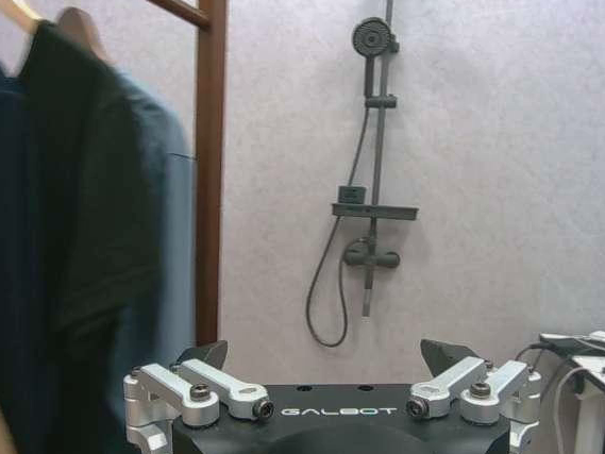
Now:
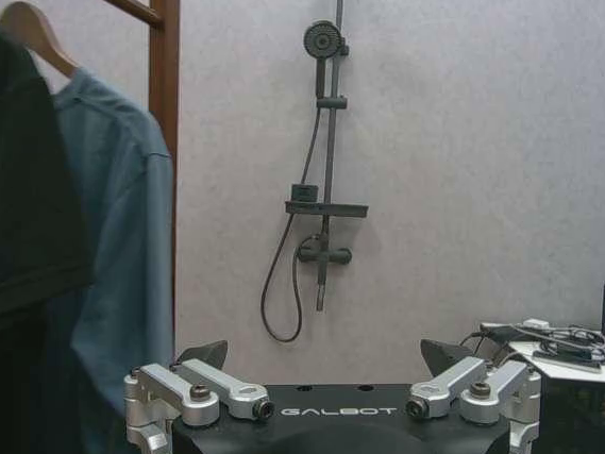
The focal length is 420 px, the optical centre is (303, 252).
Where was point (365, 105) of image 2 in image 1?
[415, 104]
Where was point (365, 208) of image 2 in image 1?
[414, 211]
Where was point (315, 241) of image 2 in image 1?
[362, 245]
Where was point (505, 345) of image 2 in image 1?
[568, 358]
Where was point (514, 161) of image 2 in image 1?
[579, 159]
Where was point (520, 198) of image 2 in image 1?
[586, 199]
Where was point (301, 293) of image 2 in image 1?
[347, 298]
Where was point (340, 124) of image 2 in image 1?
[390, 124]
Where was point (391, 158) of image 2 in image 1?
[443, 159]
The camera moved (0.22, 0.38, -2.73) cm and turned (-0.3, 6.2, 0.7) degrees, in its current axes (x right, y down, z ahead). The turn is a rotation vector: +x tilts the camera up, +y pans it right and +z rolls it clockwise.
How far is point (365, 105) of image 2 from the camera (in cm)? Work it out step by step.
In image 1: (415, 104)
Lens distortion: small
Corrected for the turn = (415, 104) rotated by (0.3, -6.2, -0.7) degrees = (366, 104)
Shift in x = 366 - 365 = 1 px, too small to triangulate
Estimated depth ≈ 147.6 cm
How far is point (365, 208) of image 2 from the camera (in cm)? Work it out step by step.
In image 1: (414, 211)
Lens distortion: small
Corrected for the turn = (414, 211) rotated by (0.3, -6.2, -0.7) degrees = (366, 209)
Shift in x = 366 - 365 = 1 px, too small to triangulate
Estimated depth ≈ 142.3 cm
